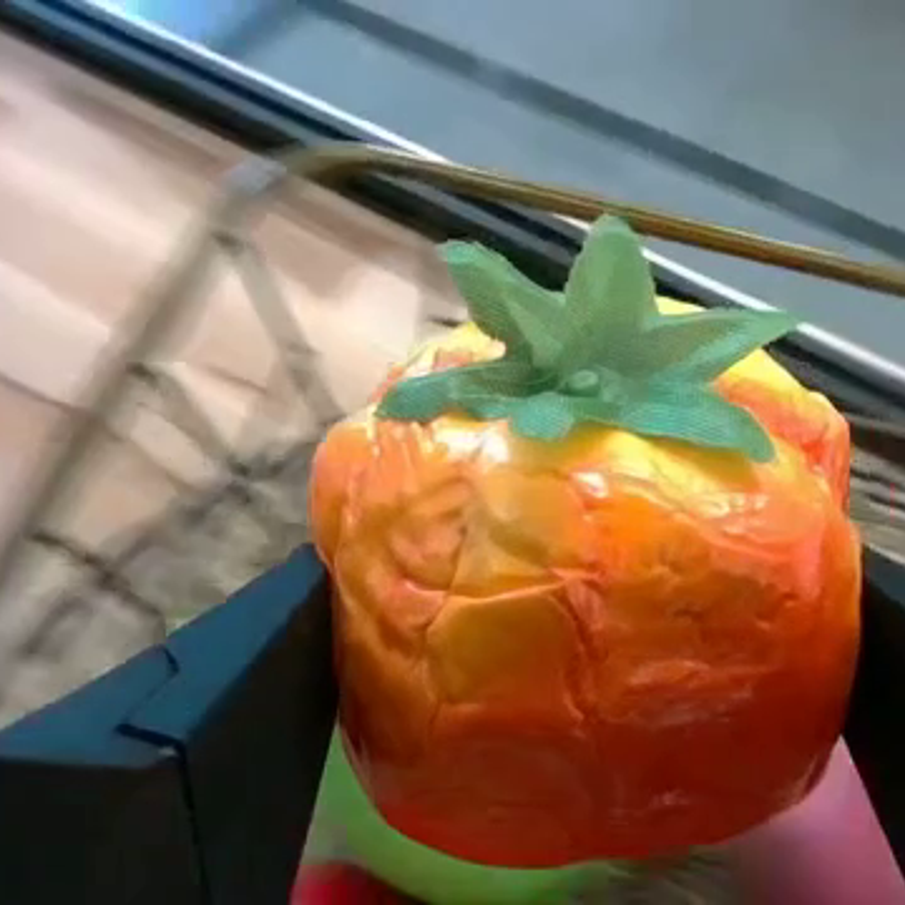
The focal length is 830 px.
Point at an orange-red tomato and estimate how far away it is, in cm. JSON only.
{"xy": [597, 581], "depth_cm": 7.7}
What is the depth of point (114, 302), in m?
0.288
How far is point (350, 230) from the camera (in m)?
0.312
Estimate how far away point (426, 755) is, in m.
0.082
